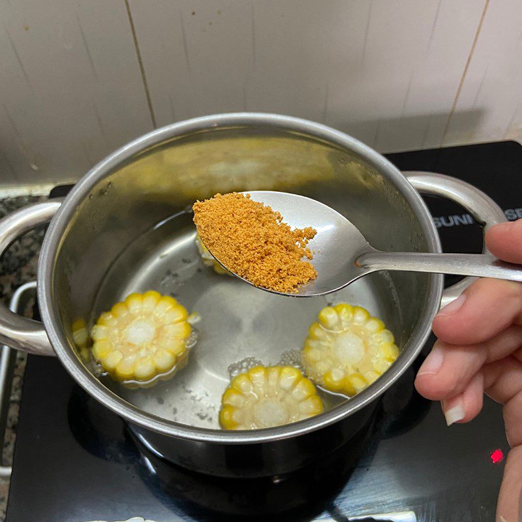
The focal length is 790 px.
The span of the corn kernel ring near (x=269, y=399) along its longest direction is 4.6cm.
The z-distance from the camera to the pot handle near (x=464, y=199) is 35.4cm.
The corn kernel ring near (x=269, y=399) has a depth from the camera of 38.0cm.
